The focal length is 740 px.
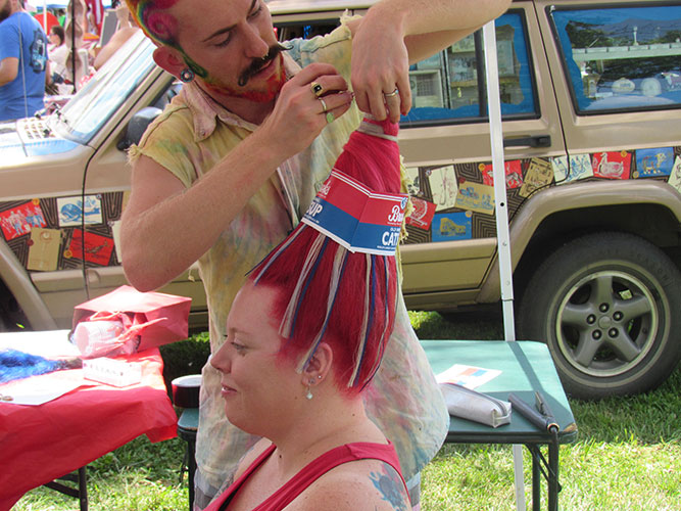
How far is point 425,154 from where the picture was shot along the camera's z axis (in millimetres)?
3805

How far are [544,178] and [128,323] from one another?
2196mm

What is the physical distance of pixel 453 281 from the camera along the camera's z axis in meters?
4.00

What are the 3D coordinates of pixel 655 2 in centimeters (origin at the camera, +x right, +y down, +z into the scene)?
(169, -136, 395)

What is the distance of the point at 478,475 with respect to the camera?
11.0 ft

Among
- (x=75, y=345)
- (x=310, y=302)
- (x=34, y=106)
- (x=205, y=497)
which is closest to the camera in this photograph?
(x=310, y=302)

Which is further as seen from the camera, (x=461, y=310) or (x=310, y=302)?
(x=461, y=310)

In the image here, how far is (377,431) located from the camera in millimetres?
1272

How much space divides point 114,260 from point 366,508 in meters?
2.98

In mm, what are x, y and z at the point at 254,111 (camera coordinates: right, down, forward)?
(-156, -262, 1342)

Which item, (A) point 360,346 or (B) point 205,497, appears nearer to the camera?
(A) point 360,346

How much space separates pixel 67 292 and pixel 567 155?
8.76 feet

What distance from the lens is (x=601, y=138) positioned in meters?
3.83

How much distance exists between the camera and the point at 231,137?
133cm

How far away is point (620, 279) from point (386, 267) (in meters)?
3.09

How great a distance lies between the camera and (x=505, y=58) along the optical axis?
391 centimetres

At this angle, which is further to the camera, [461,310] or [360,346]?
[461,310]

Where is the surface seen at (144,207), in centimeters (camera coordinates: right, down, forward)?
(-32, -8, 121)

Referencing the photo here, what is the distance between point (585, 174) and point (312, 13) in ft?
5.36

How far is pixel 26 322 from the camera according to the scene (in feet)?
12.7

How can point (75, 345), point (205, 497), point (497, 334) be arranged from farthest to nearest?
point (497, 334) → point (75, 345) → point (205, 497)

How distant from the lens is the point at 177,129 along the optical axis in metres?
1.30

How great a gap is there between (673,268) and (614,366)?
612 mm
